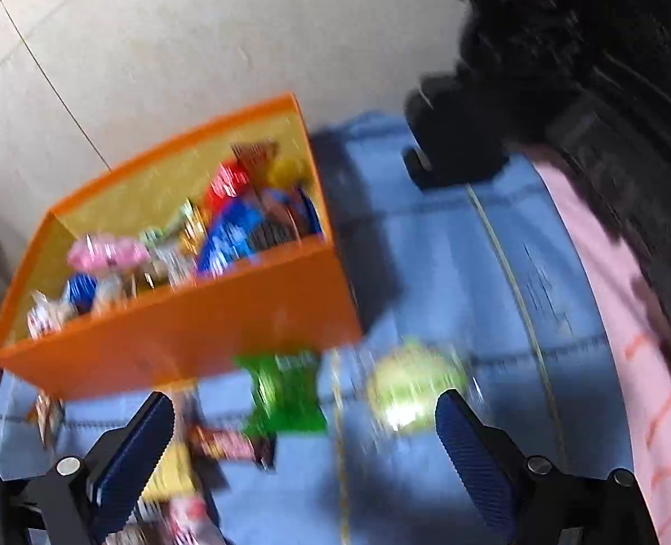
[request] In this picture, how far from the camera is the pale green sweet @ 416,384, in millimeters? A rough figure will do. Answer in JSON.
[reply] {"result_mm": 190}
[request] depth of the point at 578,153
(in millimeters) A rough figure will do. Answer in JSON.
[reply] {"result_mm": 248}
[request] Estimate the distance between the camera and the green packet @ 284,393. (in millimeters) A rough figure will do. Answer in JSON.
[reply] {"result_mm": 222}
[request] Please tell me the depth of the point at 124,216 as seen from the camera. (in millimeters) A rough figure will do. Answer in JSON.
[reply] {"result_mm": 359}
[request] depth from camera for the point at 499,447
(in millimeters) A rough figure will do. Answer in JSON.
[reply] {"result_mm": 73}
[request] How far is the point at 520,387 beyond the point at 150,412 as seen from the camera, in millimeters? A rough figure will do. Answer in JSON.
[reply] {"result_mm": 127}
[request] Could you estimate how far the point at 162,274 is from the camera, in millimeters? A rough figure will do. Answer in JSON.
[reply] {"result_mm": 284}
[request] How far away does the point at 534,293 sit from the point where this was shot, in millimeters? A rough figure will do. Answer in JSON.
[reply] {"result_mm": 250}
